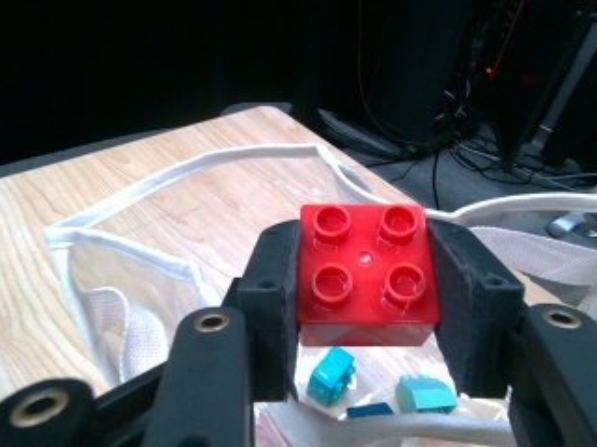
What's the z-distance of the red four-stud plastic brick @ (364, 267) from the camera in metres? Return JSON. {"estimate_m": 0.097}
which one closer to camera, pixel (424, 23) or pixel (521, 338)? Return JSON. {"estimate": "pixel (521, 338)"}
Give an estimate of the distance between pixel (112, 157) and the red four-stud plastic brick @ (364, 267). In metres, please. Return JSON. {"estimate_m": 0.486}
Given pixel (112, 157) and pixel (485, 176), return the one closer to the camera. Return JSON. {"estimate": "pixel (112, 157)"}
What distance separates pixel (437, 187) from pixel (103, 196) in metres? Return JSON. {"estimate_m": 1.472}
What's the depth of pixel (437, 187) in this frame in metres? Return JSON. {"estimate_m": 1.683}
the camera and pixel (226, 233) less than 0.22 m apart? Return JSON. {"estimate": false}
